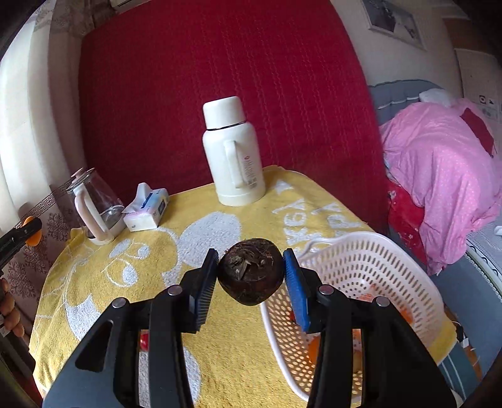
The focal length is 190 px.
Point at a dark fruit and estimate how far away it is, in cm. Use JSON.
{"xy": [251, 275], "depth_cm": 10.4}
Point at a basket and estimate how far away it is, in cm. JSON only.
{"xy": [361, 251], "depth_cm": 20.7}
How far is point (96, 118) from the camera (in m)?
0.77
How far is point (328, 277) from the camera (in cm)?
21.5
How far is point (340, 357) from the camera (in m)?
0.04
